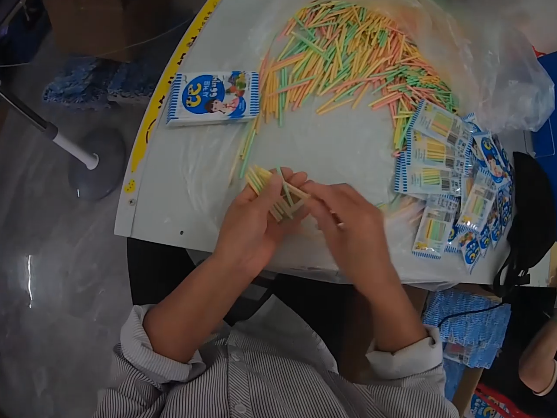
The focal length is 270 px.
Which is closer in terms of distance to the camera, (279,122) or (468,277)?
(279,122)

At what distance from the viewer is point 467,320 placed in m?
0.474

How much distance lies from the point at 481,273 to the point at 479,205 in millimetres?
152

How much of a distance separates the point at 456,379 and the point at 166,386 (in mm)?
807

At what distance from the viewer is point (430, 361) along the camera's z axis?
23.0cm

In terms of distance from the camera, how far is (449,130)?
337 mm

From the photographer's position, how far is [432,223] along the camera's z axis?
345 mm

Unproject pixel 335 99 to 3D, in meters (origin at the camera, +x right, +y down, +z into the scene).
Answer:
(0.073, -0.155, 0.346)

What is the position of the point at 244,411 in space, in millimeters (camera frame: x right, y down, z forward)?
(-47, 201, 213)

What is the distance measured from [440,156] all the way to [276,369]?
0.375 metres

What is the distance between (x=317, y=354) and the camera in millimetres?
416

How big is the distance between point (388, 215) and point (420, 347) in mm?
182

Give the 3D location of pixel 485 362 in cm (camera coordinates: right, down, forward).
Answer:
(55.8, 42.9, 47.7)

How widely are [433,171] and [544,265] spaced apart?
577mm

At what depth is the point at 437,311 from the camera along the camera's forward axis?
460 mm

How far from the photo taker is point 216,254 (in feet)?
0.786

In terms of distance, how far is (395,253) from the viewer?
0.341m

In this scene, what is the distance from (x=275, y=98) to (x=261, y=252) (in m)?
0.198

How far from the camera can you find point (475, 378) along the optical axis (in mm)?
502
